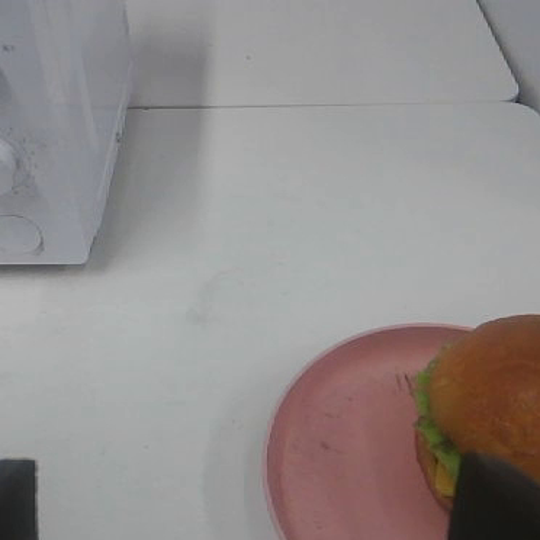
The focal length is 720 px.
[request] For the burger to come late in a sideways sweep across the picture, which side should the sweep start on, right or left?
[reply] left
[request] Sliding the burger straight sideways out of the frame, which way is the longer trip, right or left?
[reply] left
